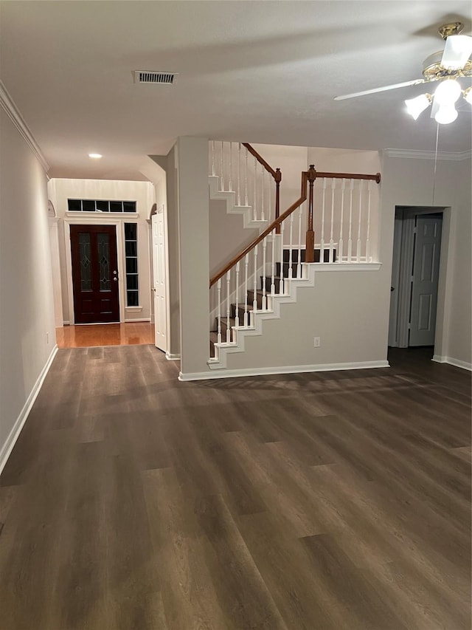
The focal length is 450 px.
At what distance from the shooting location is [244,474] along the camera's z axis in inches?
117

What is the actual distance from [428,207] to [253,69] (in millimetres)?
3975

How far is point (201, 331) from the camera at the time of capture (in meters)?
5.11

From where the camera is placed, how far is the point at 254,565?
2.13 metres

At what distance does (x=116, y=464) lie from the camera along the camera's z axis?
312 cm

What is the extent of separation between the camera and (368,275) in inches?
218

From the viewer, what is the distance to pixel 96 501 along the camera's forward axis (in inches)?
105

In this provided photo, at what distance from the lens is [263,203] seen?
6145mm

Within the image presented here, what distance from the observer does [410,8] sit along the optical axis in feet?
7.23

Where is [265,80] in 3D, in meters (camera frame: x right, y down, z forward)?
(0.20, -1.64, 3.14)

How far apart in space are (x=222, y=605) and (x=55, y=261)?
8107mm

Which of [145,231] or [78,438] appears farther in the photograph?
[145,231]

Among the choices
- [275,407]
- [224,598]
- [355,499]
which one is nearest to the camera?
[224,598]

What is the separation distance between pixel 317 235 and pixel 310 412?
3.50 m

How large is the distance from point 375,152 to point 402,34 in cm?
326

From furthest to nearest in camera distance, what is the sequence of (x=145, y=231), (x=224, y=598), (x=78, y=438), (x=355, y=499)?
(x=145, y=231) > (x=78, y=438) > (x=355, y=499) > (x=224, y=598)

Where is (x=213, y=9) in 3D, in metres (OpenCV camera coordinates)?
(-0.11, -1.51, 2.21)

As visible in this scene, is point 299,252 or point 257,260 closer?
point 299,252

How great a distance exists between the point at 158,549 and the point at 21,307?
2.63 metres

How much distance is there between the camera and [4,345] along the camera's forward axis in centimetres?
329

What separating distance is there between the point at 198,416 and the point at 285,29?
2.99 metres

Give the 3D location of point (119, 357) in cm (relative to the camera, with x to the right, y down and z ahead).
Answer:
(-164, 59, 629)

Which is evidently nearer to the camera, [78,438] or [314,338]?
[78,438]
